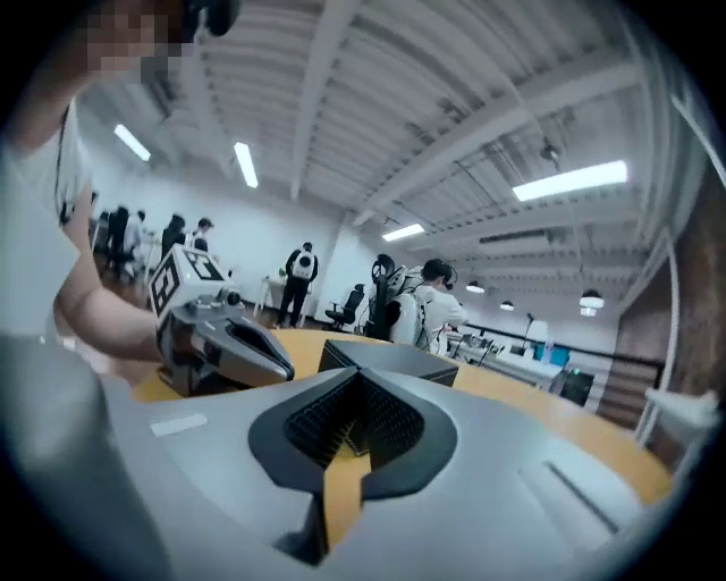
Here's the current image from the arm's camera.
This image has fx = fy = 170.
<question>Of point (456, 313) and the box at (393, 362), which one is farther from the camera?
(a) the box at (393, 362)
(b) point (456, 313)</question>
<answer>b</answer>
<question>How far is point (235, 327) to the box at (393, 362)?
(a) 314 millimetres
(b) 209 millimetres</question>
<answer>b</answer>
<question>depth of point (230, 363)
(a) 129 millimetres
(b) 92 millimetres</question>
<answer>a</answer>
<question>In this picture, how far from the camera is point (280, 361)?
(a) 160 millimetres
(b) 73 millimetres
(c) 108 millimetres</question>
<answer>a</answer>
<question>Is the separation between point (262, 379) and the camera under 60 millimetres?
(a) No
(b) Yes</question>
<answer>a</answer>
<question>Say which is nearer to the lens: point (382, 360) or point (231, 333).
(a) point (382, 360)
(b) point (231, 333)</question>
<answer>b</answer>
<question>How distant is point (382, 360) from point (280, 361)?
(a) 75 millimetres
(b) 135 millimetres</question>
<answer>b</answer>
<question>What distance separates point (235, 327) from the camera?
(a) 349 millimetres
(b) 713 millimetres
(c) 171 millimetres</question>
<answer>c</answer>
